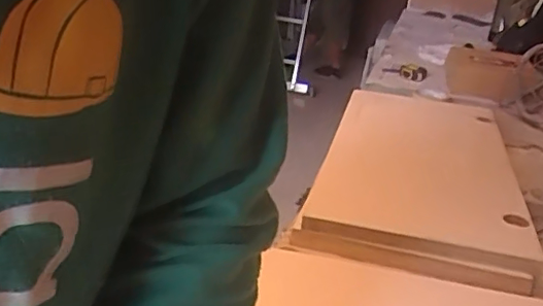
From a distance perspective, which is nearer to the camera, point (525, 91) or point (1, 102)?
point (1, 102)

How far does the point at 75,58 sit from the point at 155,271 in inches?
5.79

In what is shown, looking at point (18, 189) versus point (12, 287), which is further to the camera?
point (12, 287)

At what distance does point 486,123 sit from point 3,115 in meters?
1.077

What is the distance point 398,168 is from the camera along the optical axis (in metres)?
1.209

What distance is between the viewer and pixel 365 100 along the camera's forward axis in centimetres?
138.2

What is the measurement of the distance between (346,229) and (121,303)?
47.1cm

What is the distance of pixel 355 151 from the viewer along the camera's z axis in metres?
1.304

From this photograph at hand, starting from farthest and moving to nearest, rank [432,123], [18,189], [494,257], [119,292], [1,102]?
[432,123]
[494,257]
[119,292]
[18,189]
[1,102]

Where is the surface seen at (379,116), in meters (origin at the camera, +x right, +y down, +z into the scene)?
(0.243, -0.081, 1.338)

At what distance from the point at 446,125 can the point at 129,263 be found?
1.003 meters

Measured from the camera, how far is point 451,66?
67.28 inches

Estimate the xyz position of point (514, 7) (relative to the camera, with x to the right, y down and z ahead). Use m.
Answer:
(0.841, -0.502, 2.070)

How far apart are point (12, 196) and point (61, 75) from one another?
46 mm

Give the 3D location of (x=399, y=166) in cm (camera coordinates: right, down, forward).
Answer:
(26.0, 2.7, 121.3)

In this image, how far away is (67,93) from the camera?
0.207 m

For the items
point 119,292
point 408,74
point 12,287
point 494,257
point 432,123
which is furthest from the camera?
point 408,74

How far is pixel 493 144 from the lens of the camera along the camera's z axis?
3.567 ft

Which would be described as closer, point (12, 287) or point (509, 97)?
point (12, 287)

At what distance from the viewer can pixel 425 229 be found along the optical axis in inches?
41.62

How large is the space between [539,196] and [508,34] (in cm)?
110.5

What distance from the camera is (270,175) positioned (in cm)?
33.1

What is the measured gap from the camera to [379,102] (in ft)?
4.500
